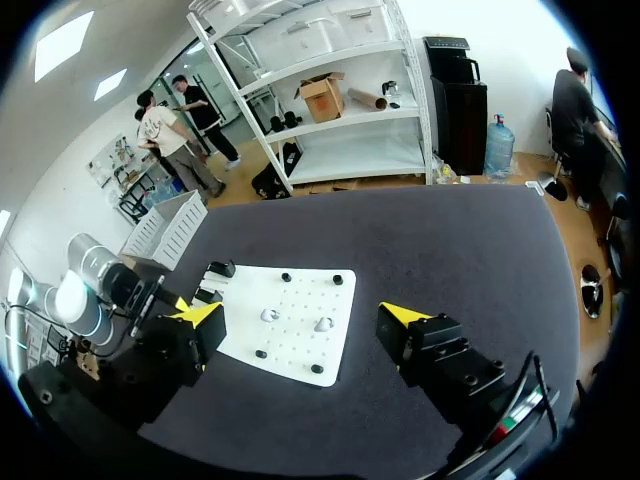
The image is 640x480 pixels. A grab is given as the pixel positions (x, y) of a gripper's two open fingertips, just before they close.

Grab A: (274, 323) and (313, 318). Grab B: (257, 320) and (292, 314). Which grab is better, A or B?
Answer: B

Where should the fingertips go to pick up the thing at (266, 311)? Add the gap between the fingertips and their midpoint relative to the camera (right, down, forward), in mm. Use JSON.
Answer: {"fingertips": [[272, 301], [275, 337]], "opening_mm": 57, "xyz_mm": [-47, 118, 273]}

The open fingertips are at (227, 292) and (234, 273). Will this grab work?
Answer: No

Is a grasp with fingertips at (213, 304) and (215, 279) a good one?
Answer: No

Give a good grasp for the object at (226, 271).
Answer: [[224, 283], [226, 260]]

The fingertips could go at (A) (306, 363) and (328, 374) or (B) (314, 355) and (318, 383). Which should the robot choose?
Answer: B

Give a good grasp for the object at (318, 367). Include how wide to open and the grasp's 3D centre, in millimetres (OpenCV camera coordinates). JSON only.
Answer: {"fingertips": [[316, 356], [317, 381]], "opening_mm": 32, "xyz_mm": [11, 161, 214]}

